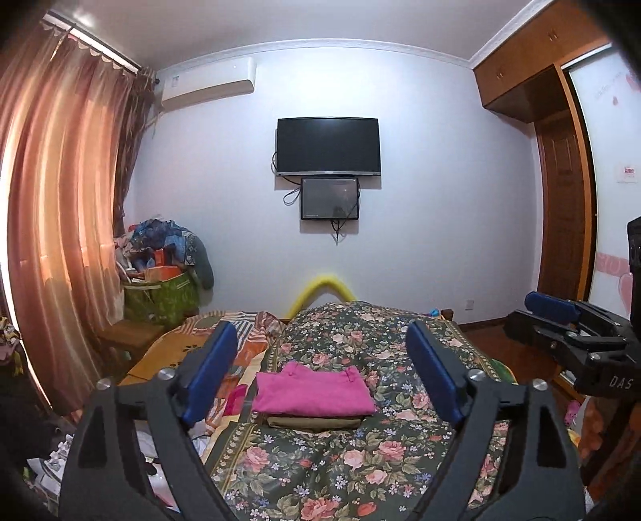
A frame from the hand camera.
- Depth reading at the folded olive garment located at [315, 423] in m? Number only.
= 0.43
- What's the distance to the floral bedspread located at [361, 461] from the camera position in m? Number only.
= 0.32
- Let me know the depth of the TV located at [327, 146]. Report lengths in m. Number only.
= 1.58
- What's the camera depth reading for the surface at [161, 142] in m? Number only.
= 1.62
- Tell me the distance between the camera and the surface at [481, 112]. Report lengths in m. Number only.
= 1.58
